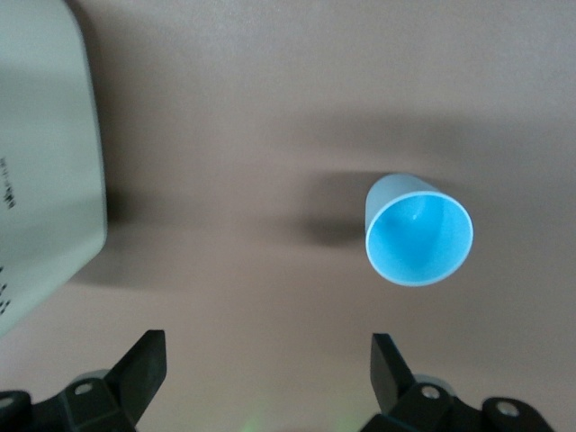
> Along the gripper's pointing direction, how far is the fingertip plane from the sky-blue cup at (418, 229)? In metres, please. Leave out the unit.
0.16
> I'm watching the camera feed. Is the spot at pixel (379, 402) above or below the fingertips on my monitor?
below
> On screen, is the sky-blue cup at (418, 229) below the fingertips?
no
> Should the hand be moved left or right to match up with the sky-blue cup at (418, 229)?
right
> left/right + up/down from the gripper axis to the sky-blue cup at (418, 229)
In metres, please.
0.13 right, then 0.04 up
